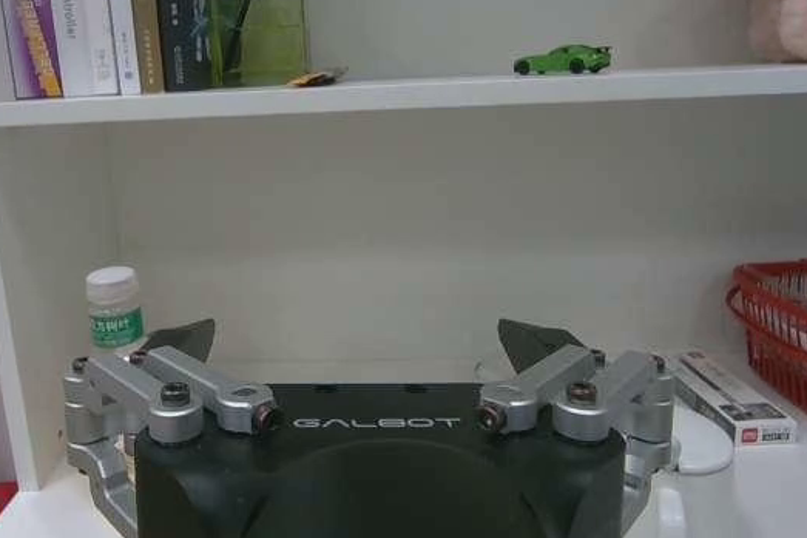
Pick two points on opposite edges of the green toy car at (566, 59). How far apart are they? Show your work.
Real span ≈ 8.1 cm
Edges: (514, 62), (611, 57)
Apparent span = √((611 − 514)² + (62 − 57)²) = 97 px
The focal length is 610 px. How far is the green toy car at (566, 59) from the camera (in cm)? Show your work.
Depth = focal length × real span ÷ apparent span = 610 × 8.1 ÷ 97 = 50.9 cm
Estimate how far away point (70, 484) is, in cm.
55.1
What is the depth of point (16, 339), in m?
0.517
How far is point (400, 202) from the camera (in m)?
0.716
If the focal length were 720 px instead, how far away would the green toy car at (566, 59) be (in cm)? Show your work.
Depth = focal length × real span ÷ apparent span = 720 × 8.1 ÷ 97 = 60.1 cm
